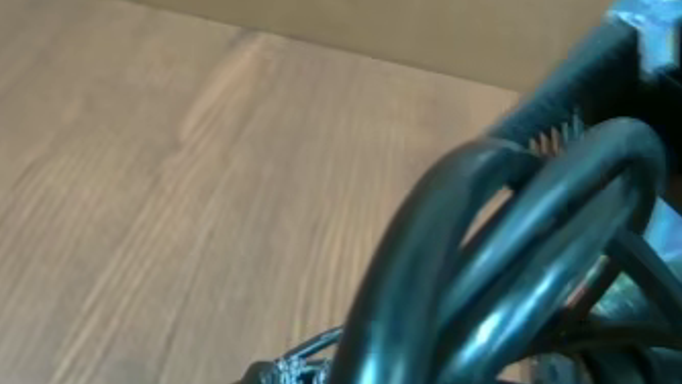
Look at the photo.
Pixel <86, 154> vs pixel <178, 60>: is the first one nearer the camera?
yes
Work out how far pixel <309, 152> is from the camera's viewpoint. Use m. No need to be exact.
0.72 m
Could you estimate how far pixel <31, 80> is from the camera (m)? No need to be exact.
0.73 m
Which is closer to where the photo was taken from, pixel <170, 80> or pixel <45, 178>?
pixel <45, 178>
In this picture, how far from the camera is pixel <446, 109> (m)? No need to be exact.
0.83 m
